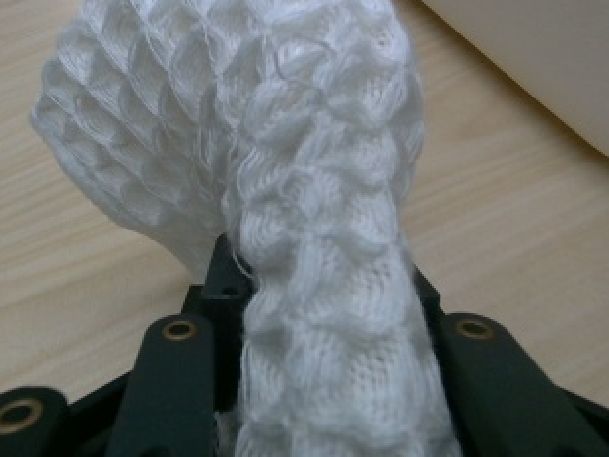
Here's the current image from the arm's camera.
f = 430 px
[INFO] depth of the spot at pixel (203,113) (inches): 3
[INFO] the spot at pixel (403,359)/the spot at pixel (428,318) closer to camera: spot at pixel (403,359)
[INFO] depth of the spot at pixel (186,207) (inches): 4
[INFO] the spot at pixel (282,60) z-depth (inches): 3
